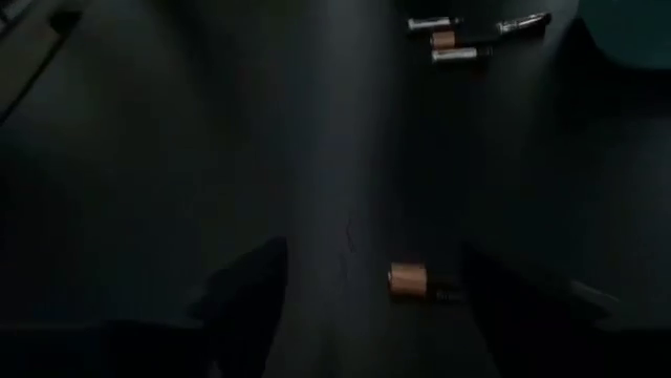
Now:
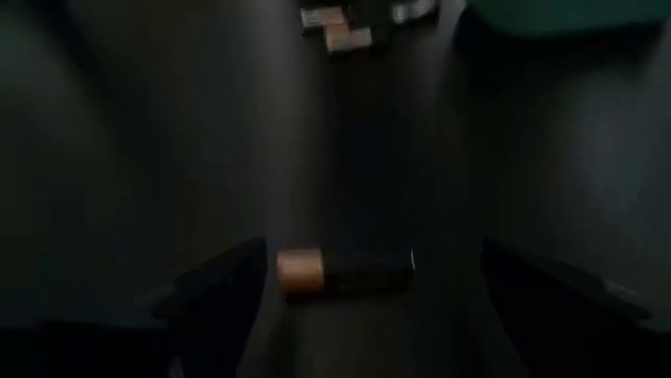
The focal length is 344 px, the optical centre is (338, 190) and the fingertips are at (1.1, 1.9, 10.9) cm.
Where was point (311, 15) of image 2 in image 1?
[420, 23]
